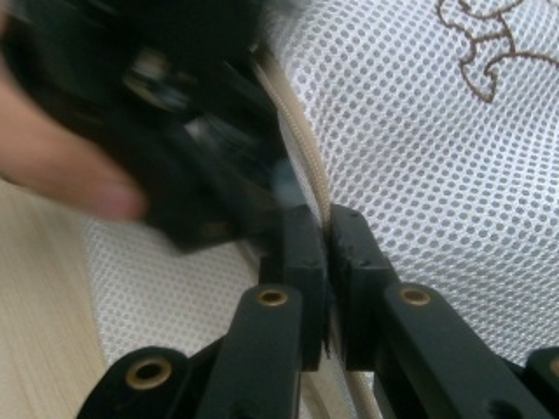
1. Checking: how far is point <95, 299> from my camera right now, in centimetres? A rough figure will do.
19
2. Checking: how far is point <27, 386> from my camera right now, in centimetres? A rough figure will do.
17
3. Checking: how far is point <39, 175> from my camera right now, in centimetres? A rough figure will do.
10
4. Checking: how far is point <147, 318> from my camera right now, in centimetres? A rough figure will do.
18
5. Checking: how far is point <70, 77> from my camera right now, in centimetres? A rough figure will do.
9
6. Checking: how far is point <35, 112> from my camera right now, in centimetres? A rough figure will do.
10
